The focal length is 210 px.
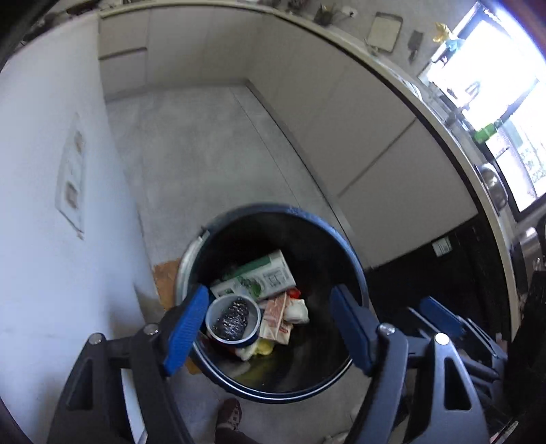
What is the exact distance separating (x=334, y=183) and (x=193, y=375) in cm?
119.4

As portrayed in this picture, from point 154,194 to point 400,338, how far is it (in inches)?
42.51

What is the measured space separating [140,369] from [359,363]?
0.084m

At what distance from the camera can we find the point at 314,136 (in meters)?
1.128

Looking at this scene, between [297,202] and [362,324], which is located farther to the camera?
[297,202]

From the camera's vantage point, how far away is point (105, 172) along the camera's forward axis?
1.212 ft

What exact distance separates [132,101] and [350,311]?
180.3cm

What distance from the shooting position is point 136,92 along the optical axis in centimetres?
111.9

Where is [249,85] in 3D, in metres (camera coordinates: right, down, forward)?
(-0.151, -1.303, 1.515)

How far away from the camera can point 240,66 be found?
133.8 centimetres

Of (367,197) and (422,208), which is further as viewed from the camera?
(367,197)

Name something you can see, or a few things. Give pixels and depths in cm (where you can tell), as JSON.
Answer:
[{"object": "steel scrubber", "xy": [232, 319]}, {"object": "dark bin", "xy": [345, 249], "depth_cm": 28.2}]

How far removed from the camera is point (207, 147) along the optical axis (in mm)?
1147

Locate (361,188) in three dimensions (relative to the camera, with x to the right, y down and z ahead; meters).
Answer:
(0.481, -0.220, 0.963)

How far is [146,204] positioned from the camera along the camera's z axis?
887 millimetres

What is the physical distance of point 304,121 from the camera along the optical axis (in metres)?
1.153

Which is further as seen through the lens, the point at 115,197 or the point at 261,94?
the point at 261,94

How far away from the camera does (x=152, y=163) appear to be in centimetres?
98.3
